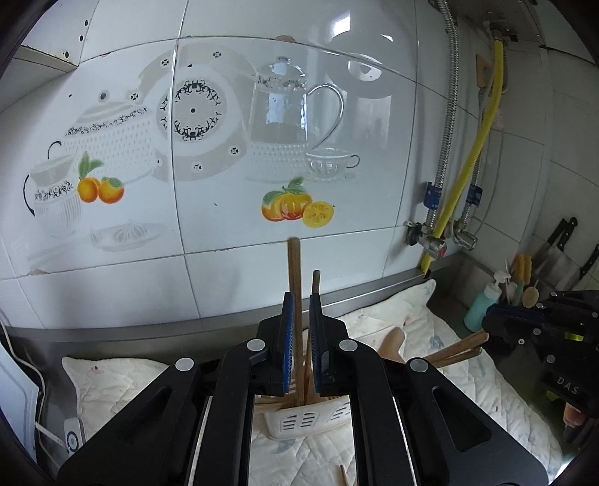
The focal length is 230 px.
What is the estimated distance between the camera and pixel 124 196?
0.191m

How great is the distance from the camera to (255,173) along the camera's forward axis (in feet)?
0.804

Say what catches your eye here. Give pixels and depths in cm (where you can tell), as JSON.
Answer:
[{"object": "white utensil holder", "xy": [299, 423], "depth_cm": 21.0}, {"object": "wooden chopstick", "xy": [295, 269]}]

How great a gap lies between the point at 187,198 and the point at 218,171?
0.150 ft

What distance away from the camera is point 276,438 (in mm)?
231

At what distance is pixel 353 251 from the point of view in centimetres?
36.2

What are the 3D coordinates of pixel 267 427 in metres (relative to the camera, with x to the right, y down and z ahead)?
(-0.043, 0.233, 0.216)

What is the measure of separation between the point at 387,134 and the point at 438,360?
0.296 meters

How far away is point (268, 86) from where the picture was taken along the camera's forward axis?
204 mm

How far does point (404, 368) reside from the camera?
0.065 metres

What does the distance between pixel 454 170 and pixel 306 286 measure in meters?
0.375

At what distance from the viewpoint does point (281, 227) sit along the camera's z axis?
0.950ft

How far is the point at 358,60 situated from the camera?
8.66 inches

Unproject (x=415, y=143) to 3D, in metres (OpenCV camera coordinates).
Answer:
(0.182, -0.157, 0.313)

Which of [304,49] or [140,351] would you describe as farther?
[140,351]

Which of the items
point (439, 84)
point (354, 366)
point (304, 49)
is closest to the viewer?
point (354, 366)

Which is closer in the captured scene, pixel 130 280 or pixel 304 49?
pixel 304 49

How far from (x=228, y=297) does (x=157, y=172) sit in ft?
0.628
